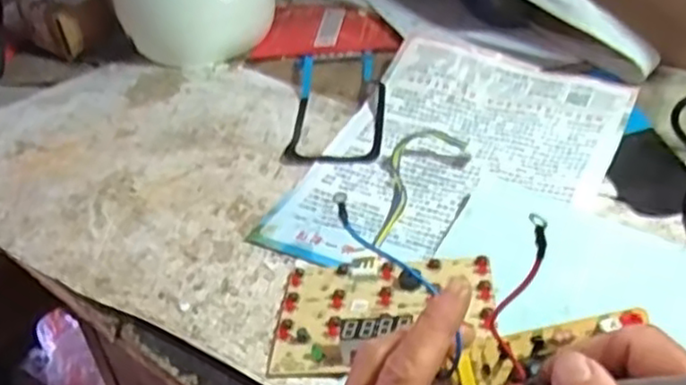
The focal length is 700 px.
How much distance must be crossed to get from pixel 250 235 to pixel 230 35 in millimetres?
301

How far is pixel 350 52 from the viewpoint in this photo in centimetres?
70.3

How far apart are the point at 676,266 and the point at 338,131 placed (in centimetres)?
27.9

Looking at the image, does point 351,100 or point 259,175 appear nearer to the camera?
point 259,175

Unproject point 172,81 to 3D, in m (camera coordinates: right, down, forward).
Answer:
(-0.170, -0.111, 0.701)

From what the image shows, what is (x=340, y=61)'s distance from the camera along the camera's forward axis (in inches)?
26.98

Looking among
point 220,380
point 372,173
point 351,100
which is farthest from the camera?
point 351,100

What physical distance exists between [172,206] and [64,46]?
0.339 meters

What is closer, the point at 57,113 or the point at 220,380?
the point at 220,380

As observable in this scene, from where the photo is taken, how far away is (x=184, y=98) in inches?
26.25

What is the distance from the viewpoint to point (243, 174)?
559 mm

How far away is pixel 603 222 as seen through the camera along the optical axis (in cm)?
46.5

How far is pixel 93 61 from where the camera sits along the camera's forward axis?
0.775 meters

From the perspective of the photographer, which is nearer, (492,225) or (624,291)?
(624,291)

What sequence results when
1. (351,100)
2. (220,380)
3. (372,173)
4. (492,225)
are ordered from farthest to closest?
(351,100), (372,173), (492,225), (220,380)

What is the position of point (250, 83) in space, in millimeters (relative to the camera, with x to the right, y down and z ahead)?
(-90, -105, 682)

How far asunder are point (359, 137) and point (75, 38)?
0.381 meters

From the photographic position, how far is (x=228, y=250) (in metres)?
0.484

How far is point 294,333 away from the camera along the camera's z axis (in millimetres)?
410

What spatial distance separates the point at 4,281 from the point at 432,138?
421mm

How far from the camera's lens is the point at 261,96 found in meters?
0.657

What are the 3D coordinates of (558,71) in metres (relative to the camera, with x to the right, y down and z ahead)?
(0.187, -0.105, 0.611)

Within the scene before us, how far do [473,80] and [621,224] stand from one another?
197 mm
